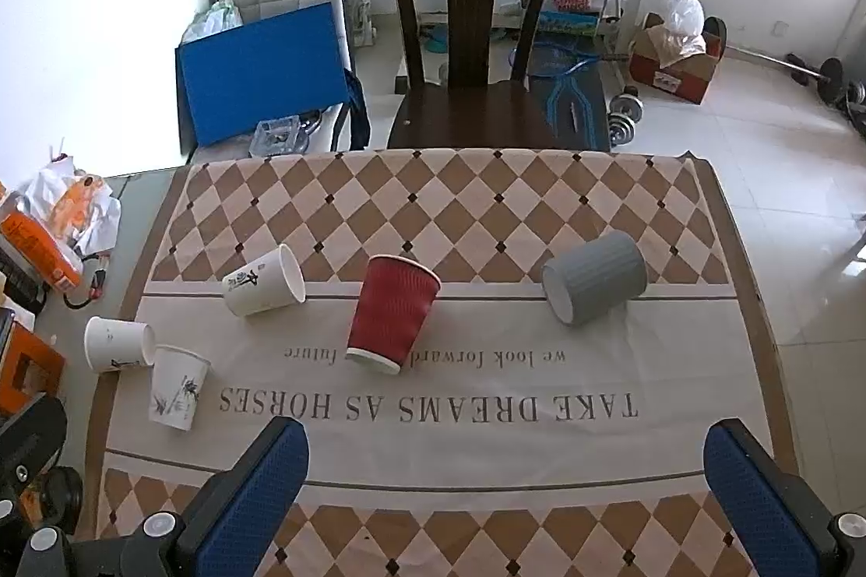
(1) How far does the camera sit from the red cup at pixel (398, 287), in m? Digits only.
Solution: 0.498
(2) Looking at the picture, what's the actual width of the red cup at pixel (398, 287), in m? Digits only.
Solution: 0.074
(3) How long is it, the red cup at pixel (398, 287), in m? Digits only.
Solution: 0.120
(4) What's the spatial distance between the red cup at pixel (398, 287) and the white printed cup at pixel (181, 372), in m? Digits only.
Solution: 0.272
